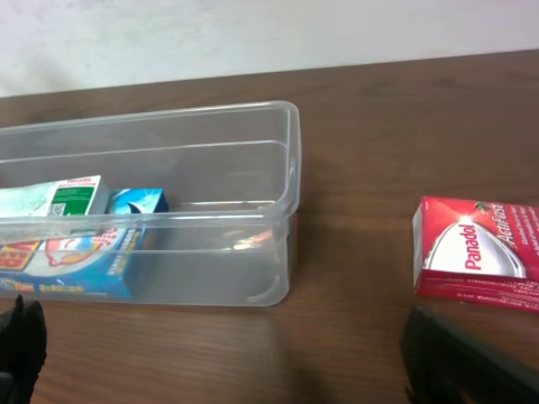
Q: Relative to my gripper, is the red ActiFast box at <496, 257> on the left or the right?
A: Right
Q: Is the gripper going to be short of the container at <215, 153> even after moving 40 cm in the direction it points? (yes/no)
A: No
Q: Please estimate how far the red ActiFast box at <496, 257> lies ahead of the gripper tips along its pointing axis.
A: Approximately 113 mm
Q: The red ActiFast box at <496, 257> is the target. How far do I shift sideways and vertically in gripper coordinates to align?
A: Right 165 mm; down 50 mm
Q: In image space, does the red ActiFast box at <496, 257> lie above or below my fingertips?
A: Above
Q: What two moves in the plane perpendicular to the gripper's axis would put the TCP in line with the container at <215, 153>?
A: Left 8 mm; down 22 mm
